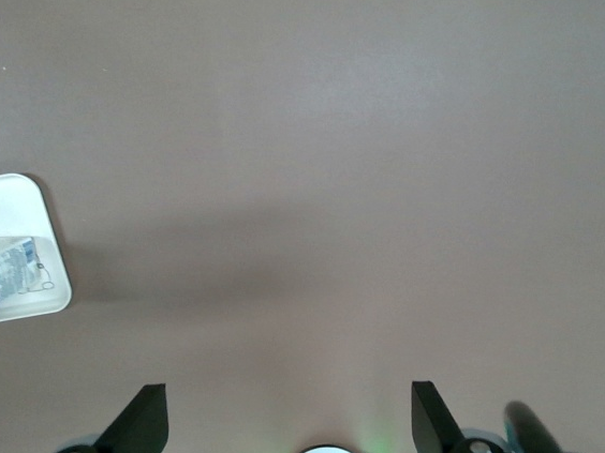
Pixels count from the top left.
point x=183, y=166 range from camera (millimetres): 624
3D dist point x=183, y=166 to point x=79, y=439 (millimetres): 520
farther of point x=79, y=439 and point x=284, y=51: point x=79, y=439
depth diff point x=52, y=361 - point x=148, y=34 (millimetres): 106
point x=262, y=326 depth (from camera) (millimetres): 676
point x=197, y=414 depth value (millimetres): 712
